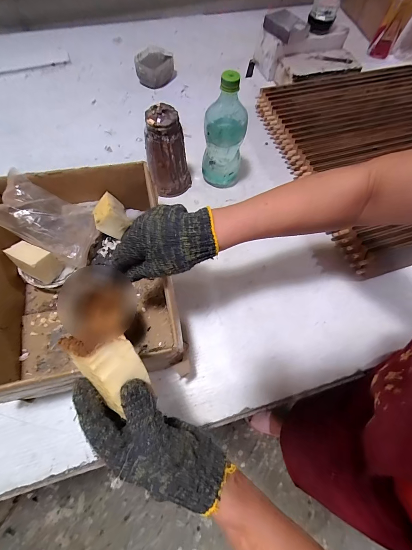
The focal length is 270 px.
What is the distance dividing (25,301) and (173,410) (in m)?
0.30

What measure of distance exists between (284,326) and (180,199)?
0.33m

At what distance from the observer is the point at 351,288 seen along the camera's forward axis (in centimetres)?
49.5

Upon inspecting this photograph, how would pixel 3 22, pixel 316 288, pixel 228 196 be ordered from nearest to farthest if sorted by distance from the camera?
1. pixel 316 288
2. pixel 228 196
3. pixel 3 22

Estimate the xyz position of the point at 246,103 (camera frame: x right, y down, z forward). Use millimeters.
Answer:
(107, -449, 703)

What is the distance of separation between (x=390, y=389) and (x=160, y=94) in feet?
2.63

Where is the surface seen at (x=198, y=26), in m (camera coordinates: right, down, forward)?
(-0.026, -0.817, 0.883)

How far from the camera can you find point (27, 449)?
375 millimetres

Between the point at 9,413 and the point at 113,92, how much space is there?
0.77 meters

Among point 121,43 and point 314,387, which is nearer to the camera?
point 314,387

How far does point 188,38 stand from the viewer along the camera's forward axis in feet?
2.93

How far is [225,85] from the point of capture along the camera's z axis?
423 mm

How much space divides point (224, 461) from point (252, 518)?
1.97 inches

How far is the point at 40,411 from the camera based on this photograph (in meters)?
0.39

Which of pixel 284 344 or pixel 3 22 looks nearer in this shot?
pixel 284 344

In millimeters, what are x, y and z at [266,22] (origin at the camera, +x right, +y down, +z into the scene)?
(156, -655, 700)

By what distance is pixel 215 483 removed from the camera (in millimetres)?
240

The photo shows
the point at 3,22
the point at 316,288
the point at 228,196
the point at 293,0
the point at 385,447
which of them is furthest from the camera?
the point at 293,0

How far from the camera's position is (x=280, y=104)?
2.077 ft

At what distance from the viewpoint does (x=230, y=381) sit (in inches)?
16.67

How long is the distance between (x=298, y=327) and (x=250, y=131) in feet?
1.58

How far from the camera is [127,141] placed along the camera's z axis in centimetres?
63.0

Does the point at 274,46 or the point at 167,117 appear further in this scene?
the point at 274,46
